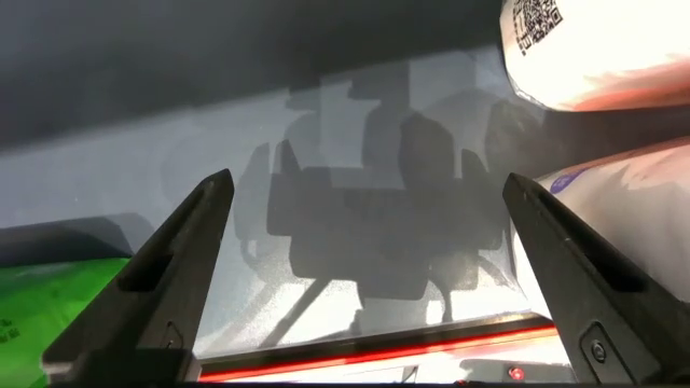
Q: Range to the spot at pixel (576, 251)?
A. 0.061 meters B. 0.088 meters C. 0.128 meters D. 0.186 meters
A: B
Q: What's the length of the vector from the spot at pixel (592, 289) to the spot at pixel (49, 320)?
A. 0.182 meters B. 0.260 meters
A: A
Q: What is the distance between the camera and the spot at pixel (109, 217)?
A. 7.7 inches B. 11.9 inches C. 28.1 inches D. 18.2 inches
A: A
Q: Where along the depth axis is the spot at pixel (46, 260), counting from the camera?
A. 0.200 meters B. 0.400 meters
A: A
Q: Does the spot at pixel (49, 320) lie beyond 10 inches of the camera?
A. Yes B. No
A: B
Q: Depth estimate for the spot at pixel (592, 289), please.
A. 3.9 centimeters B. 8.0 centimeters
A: B
